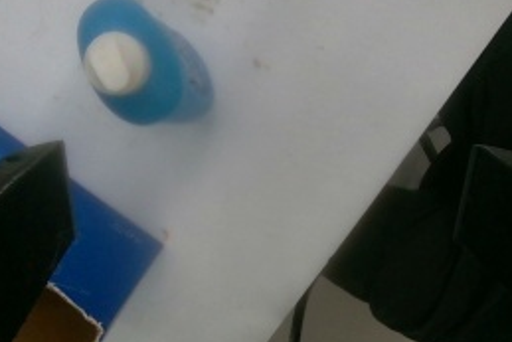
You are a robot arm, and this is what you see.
The breadth of the white cap is about 33 millimetres.
The vector from the bottle at pixel [143, 66] to the white cap at pixel [115, 62] has a length of 15 millimetres.
